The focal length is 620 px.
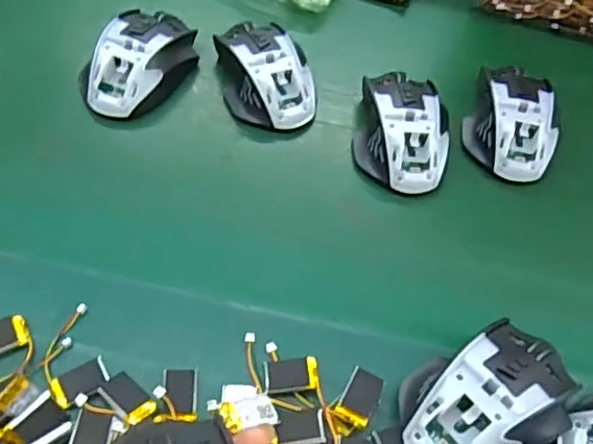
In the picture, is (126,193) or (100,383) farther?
(126,193)

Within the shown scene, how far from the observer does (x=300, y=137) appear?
0.505 meters

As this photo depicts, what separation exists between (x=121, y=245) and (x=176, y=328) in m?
0.085

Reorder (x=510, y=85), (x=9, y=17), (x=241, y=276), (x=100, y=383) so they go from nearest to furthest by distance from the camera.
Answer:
(x=100, y=383)
(x=241, y=276)
(x=510, y=85)
(x=9, y=17)

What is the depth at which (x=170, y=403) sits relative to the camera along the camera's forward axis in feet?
1.176

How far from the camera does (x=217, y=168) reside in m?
0.484

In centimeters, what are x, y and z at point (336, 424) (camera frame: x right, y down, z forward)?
(2.4, 12.0, 36.5)

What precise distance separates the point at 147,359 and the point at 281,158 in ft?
0.638

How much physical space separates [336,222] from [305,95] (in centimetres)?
11.0

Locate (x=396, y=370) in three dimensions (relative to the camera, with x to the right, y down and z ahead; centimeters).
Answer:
(6.2, 9.3, 38.7)

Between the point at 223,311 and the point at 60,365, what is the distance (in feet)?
0.346

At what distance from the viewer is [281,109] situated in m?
0.497

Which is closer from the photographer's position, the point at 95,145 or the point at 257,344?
the point at 257,344

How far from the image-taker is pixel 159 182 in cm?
47.1

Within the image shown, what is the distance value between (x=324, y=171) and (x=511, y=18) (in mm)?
277

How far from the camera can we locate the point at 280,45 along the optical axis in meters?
0.508

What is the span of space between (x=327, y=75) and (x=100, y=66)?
0.635 ft

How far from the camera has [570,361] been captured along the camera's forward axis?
47.2 centimetres

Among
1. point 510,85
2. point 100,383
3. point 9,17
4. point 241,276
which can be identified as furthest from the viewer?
point 9,17

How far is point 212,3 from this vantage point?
0.595 m

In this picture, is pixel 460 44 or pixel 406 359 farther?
pixel 460 44

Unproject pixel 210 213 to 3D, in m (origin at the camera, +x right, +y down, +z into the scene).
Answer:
(-0.066, -0.007, 0.468)

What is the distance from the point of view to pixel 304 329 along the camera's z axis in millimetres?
399
